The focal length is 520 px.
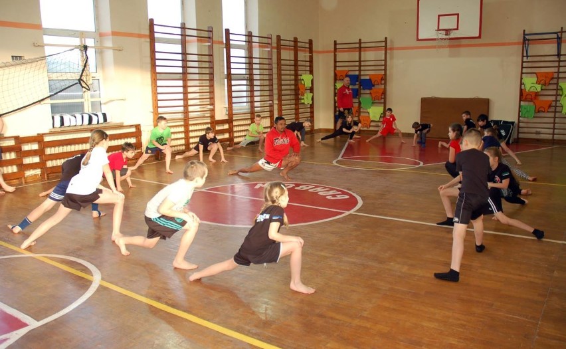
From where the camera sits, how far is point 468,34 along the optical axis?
15.8m

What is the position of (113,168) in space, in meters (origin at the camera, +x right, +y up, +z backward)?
(-2.91, 0.10, -8.93)

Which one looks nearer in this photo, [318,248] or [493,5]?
[318,248]

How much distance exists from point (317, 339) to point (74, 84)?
9443 millimetres

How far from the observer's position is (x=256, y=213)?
7719mm

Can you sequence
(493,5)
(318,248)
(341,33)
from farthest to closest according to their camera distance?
(341,33), (493,5), (318,248)

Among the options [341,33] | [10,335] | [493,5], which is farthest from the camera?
[341,33]

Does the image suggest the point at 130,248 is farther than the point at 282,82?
No

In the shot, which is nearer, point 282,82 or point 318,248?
point 318,248

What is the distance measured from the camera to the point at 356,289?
488 cm

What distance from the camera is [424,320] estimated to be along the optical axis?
13.8 ft

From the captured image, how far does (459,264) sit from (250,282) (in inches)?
79.5

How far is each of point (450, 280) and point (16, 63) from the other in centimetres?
946

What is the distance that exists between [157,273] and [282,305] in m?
1.53

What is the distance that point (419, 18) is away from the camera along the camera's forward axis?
1638cm

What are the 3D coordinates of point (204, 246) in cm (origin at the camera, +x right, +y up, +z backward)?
(-94, -86, -623)

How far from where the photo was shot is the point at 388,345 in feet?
12.5

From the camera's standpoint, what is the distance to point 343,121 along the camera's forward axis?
1720cm

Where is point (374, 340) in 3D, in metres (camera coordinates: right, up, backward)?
(0.68, -1.24, -3.89)

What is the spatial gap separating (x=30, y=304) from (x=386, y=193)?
600 centimetres

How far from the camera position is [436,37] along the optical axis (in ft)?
53.3

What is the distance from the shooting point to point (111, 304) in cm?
462

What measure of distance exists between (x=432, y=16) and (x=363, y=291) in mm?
13396
